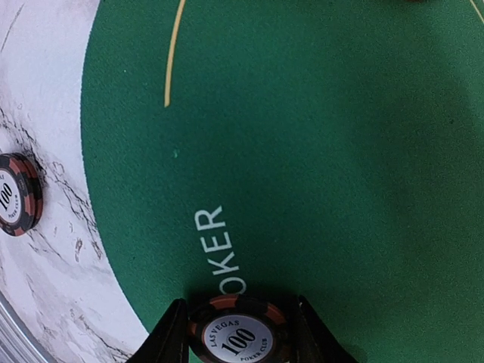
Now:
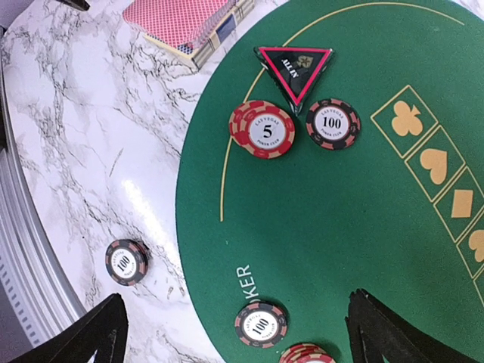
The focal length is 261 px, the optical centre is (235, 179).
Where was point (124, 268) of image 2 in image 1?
[7, 206]
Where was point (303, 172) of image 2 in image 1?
[349, 21]
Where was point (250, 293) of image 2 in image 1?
[223, 264]
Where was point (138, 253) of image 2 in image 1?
[21, 178]
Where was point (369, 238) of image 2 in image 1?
[455, 174]
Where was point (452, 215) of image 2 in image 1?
out of view
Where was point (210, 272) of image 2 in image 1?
[142, 217]
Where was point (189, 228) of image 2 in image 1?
[103, 123]
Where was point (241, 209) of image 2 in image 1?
[211, 81]
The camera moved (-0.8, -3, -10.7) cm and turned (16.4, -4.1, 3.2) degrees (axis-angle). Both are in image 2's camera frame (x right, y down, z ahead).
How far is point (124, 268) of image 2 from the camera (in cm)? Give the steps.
Same point in image 1: (7, 206)
Lens distortion: too large to triangulate
Estimated depth ≈ 19.7 cm
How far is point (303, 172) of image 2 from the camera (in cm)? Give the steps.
Same point in image 1: (349, 21)
Lens distortion: too large to triangulate
Estimated depth ≈ 19.2 cm
